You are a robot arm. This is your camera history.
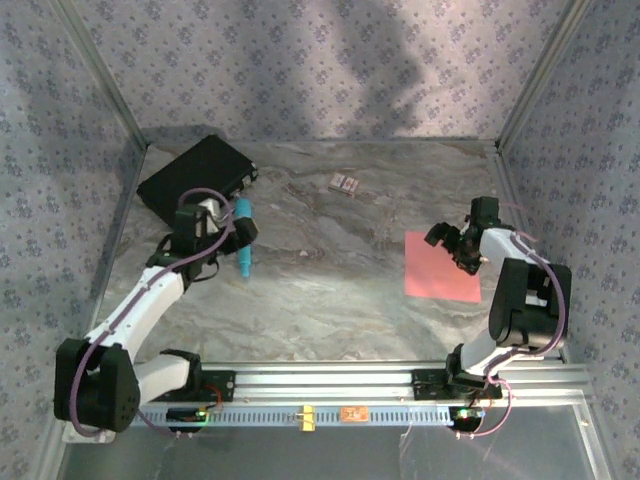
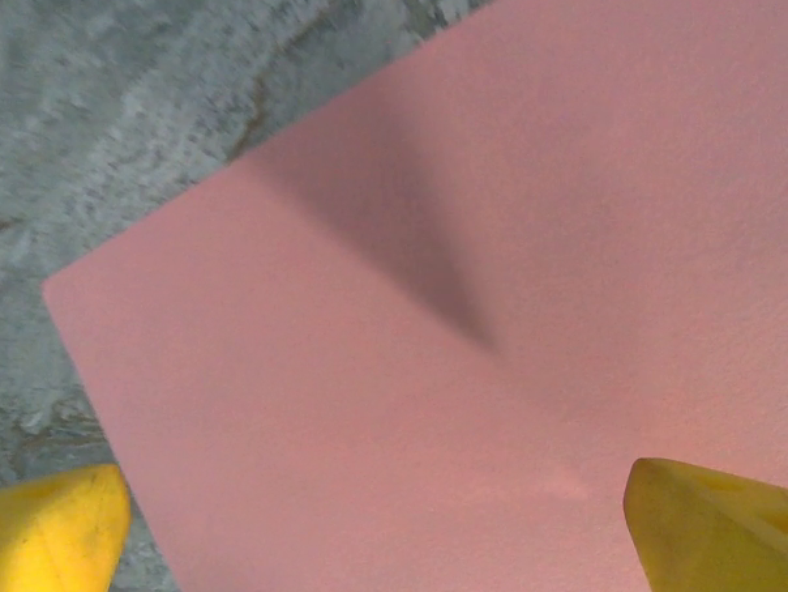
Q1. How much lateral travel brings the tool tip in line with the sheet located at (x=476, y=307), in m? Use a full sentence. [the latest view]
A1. The lateral move that lines the hand up with the sheet located at (x=476, y=307) is 0.02 m to the right.

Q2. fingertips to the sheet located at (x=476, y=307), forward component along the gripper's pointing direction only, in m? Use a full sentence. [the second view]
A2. Depth-wise, along the approach, the sheet located at (x=476, y=307) lies in front of the fingers by 0.03 m.

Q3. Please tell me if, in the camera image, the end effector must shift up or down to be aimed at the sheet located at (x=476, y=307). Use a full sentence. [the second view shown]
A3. Judging by the wrist camera, the tool tip reaches alignment with the sheet located at (x=476, y=307) by moving up.

